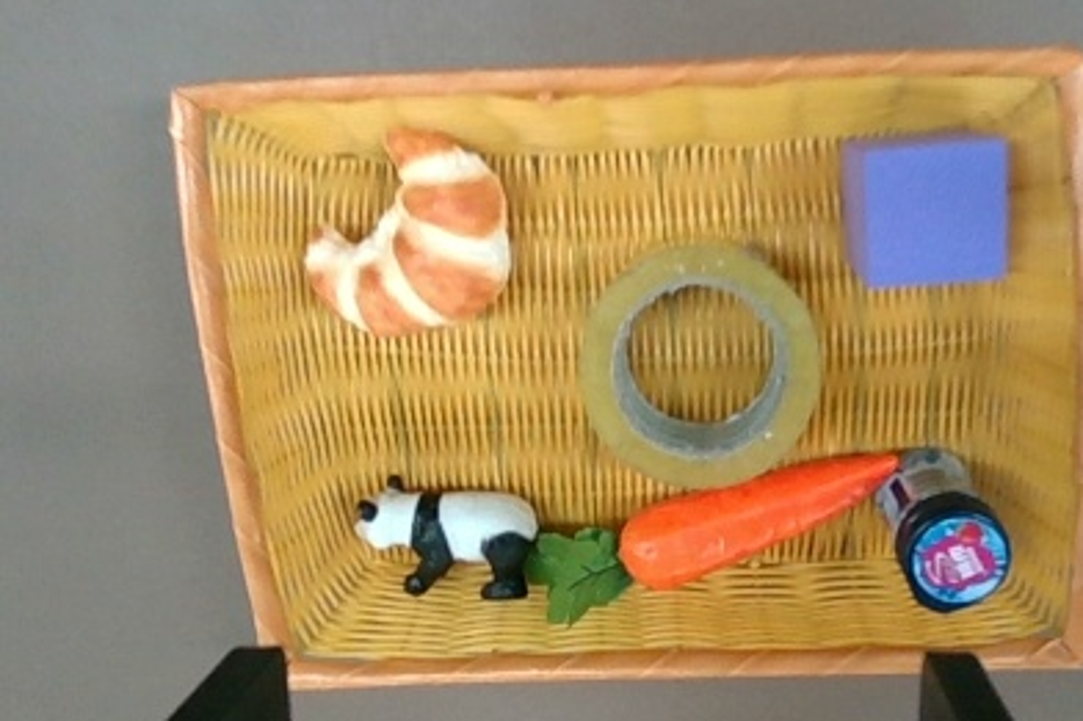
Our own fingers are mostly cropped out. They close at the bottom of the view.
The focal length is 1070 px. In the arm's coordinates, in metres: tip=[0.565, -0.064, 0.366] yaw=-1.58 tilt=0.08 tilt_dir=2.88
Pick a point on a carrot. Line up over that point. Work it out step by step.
Carrot: at (678, 540)
Where the gripper would land: (666, 311)
Offset right in the image ≈ 0.004 m
Offset up in the image ≈ -0.108 m
Image right, in the arm's axes = (cos(yaw), sin(yaw)) = (cos(-1.58), sin(-1.58)) = (-0.009, -1.000)
Image up, in the arm's axes = (-sin(yaw), cos(yaw)) = (1.000, -0.009)
Move = offset right × image right + offset up × image up = 0.004 × (-0.009, -1.000) + (-0.108) × (1.000, -0.009) = (-0.108, -0.003) m
Target = tip + move = (0.565, -0.064) + (-0.108, -0.003) = (0.457, -0.067) m
Length of the move = √((-0.108)² + (-0.003)²) = 0.108 m
Lined up already (within 0.02 m)? 0.108 ≥ 0.02, so no
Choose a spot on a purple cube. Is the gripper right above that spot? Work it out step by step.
Purple cube: at (924, 200)
Where the gripper would land: (666, 311)
Offset right in the image ≈ 0.112 m
Offset up in the image ≈ 0.057 m
Image right, in the arm's axes = (cos(yaw), sin(yaw)) = (cos(-1.58), sin(-1.58)) = (-0.009, -1.000)
Image up, in the arm's axes = (-sin(yaw), cos(yaw)) = (1.000, -0.009)
Move = offset right × image right + offset up × image up = 0.112 × (-0.009, -1.000) + 0.057 × (1.000, -0.009) = (0.056, -0.113) m
Target = tip + move = (0.565, -0.064) + (0.056, -0.113) = (0.621, -0.177) m
Length of the move = √(0.056² + (-0.113)²) = 0.126 m
Lined up (within 0.02 m)? 0.126 ≥ 0.02, so no
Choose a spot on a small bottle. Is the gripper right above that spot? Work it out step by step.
Small bottle: at (954, 553)
Where the gripper would land: (666, 311)
Offset right in the image ≈ 0.125 m
Offset up in the image ≈ -0.095 m
Image right, in the arm's axes = (cos(yaw), sin(yaw)) = (cos(-1.58), sin(-1.58)) = (-0.009, -1.000)
Image up, in the arm's axes = (-sin(yaw), cos(yaw)) = (1.000, -0.009)
Move = offset right × image right + offset up × image up = 0.125 × (-0.009, -1.000) + (-0.095) × (1.000, -0.009) = (-0.096, -0.124) m
Target = tip + move = (0.565, -0.064) + (-0.096, -0.124) = (0.469, -0.188) m
Length of the move = √((-0.096)² + (-0.124)²) = 0.157 m
Lined up (within 0.02 m)? 0.157 ≥ 0.02, so no
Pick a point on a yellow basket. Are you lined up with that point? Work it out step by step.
Yellow basket: at (623, 161)
Where the gripper would land: (666, 311)
Offset right in the image ≈ -0.019 m
Offset up in the image ≈ 0.074 m
Image right, in the arm's axes = (cos(yaw), sin(yaw)) = (cos(-1.58), sin(-1.58)) = (-0.009, -1.000)
Image up, in the arm's axes = (-sin(yaw), cos(yaw)) = (1.000, -0.009)
Move = offset right × image right + offset up × image up = -0.019 × (-0.009, -1.000) + 0.074 × (1.000, -0.009) = (0.074, 0.018) m
Target = tip + move = (0.565, -0.064) + (0.074, 0.018) = (0.639, -0.046) m
Length of the move = √(0.074² + 0.018²) = 0.076 m
Lined up (within 0.02 m)? 0.076 ≥ 0.02, so no
